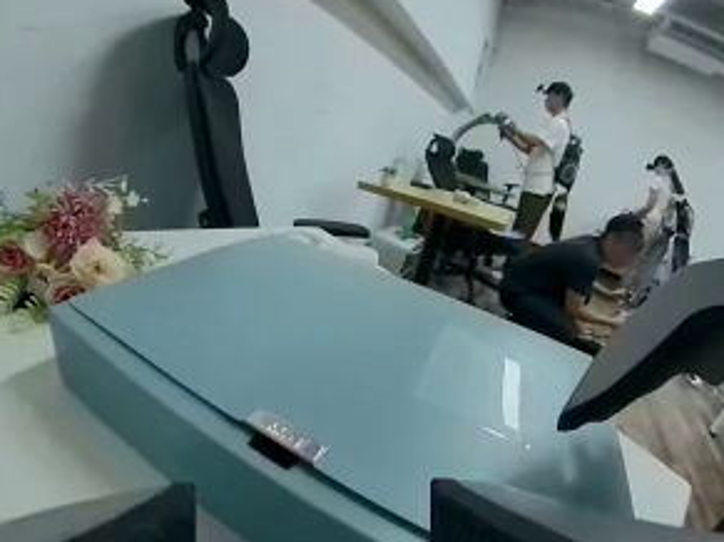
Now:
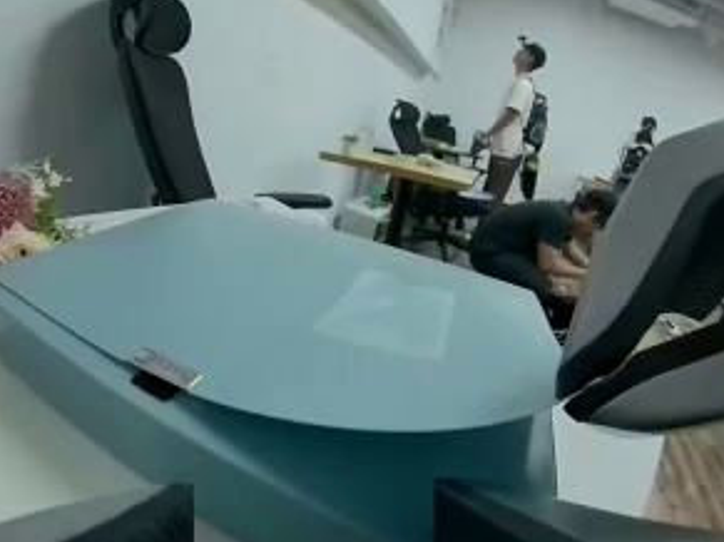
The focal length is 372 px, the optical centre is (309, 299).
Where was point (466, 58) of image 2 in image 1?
[502, 95]
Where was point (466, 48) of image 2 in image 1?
[502, 85]
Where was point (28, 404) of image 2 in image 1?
[108, 425]
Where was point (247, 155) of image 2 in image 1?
[288, 179]
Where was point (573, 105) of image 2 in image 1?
[606, 148]
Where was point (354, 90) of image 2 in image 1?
[394, 122]
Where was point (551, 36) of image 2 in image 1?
[587, 78]
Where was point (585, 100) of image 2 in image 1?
[618, 143]
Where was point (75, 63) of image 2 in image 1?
[135, 78]
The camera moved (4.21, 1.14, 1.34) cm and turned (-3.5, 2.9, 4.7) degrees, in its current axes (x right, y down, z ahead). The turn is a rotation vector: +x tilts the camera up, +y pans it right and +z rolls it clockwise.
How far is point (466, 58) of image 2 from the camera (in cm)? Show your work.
Match in image 1: (502, 95)
Lens distortion: too large to triangulate
Depth by eye: about 403.9 cm
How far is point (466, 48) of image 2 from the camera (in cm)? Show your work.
Match in image 1: (502, 85)
Lens distortion: too large to triangulate
Depth by eye: about 399.5 cm
